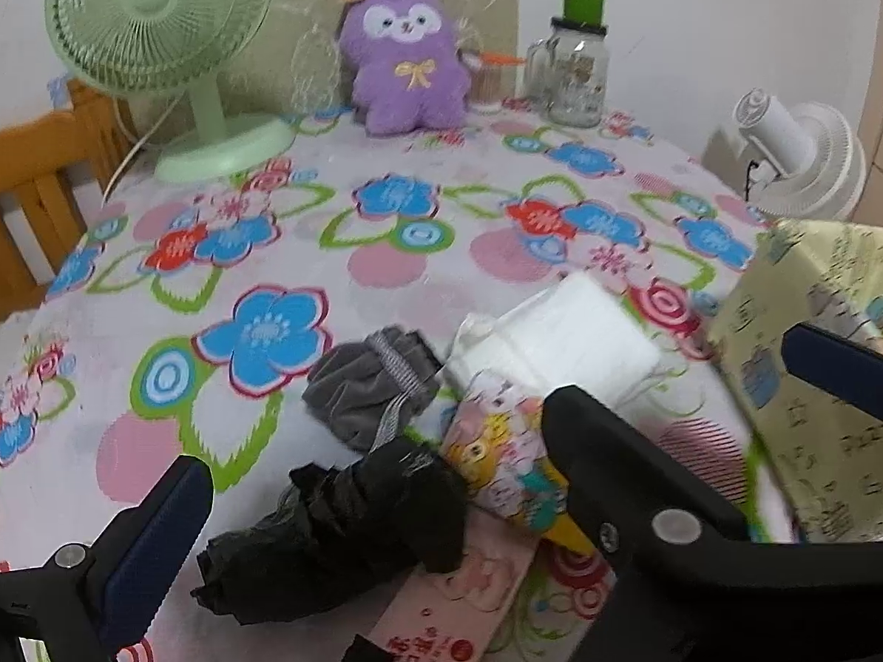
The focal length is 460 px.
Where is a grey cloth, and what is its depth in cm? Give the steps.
Position in the image: (367, 383)
Endpoints: (336, 345), (411, 419)
Apparent size = √((411 - 336)² + (419 - 345)²) = 105 px
True size ≈ 4.8 cm
Distance = focal length × true size / apparent size = 460 × 4.8 / 105 = 21.0 cm
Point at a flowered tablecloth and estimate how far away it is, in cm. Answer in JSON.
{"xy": [257, 228], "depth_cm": 35.4}
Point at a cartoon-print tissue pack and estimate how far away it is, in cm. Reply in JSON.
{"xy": [502, 458], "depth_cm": 16.6}
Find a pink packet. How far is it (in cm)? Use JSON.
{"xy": [443, 635], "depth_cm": 13.7}
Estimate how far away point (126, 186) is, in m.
0.45
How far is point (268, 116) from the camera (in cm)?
51.2
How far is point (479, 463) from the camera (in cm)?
16.9
